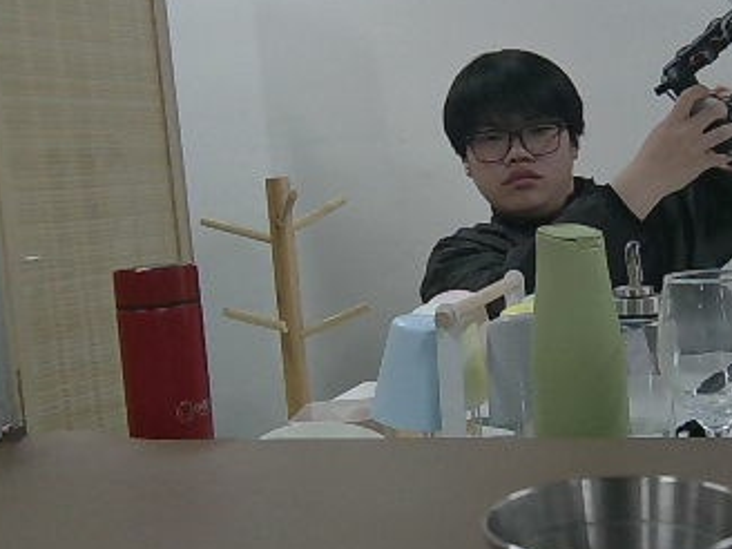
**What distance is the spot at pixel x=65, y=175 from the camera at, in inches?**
approximately 70 in

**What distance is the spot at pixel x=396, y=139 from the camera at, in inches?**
approximately 105 in

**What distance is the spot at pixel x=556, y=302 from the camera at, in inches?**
approximately 28 in

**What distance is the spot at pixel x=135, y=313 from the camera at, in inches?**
approximately 32 in

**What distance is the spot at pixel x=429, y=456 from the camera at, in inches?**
approximately 26 in

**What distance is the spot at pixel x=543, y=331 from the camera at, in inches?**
approximately 28 in

